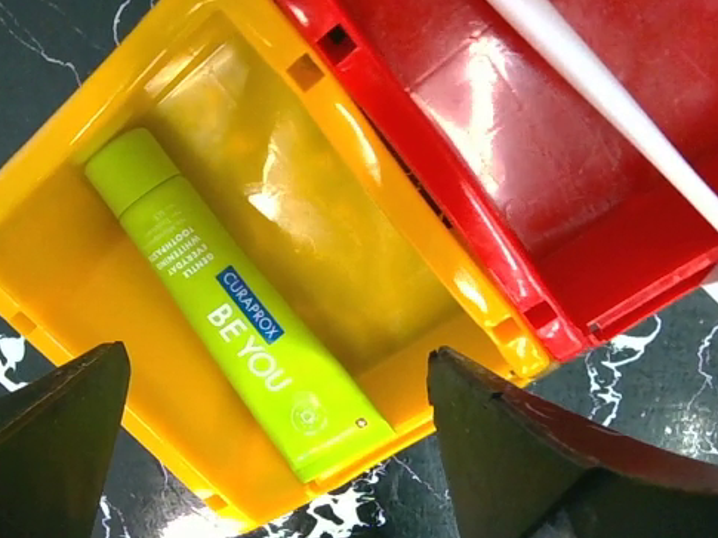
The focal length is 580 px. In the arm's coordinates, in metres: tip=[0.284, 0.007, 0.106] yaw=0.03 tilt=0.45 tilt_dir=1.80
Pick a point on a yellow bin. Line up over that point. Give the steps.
Yellow bin: at (215, 73)
Where the gripper would land: (299, 229)
Gap right in the picture ≈ -0.032 m
Gap up in the picture ≈ 0.060 m
Picture right, in the arm's axes = (cos(yaw), sin(yaw)) = (cos(0.03), sin(0.03)) = (1.000, 0.030)
Picture up, in the arm's axes = (-sin(yaw), cos(yaw)) = (-0.030, 1.000)
Move = gap right × picture right + gap up × picture up = -0.032 × (1.000, 0.030) + 0.060 × (-0.030, 1.000) = (-0.034, 0.059) m
Goal = tip + move = (0.284, 0.007) + (-0.034, 0.059) = (0.250, 0.066) m
Distance to move = √((-0.034)² + 0.059²) = 0.068 m
Lined up to begin with (within 0.02 m)? 0.068 ≥ 0.02, so no
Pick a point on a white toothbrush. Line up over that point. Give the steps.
White toothbrush: at (521, 6)
Where the gripper would land: (299, 229)
Gap right in the picture ≈ 0.067 m
Gap up in the picture ≈ 0.083 m
Picture right, in the arm's axes = (cos(yaw), sin(yaw)) = (cos(0.03), sin(0.03)) = (1.000, 0.030)
Picture up, in the arm's axes = (-sin(yaw), cos(yaw)) = (-0.030, 1.000)
Move = gap right × picture right + gap up × picture up = 0.067 × (1.000, 0.030) + 0.083 × (-0.030, 1.000) = (0.065, 0.085) m
Goal = tip + move = (0.284, 0.007) + (0.065, 0.085) = (0.349, 0.092) m
Distance to move = √(0.065² + 0.085²) = 0.107 m
Lined up to begin with (within 0.02 m)? 0.107 ≥ 0.02, so no
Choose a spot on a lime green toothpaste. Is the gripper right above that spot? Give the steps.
Lime green toothpaste: at (298, 392)
Where the gripper would land: (299, 229)
Gap right in the picture ≈ 0.003 m
Gap up in the picture ≈ -0.050 m
Picture right, in the arm's axes = (cos(yaw), sin(yaw)) = (cos(0.03), sin(0.03)) = (1.000, 0.030)
Picture up, in the arm's axes = (-sin(yaw), cos(yaw)) = (-0.030, 1.000)
Move = gap right × picture right + gap up × picture up = 0.003 × (1.000, 0.030) + (-0.050) × (-0.030, 1.000) = (0.005, -0.050) m
Goal = tip + move = (0.284, 0.007) + (0.005, -0.050) = (0.289, -0.043) m
Distance to move = √(0.005² + (-0.050)²) = 0.050 m
Lined up (within 0.02 m)? 0.050 ≥ 0.02, so no
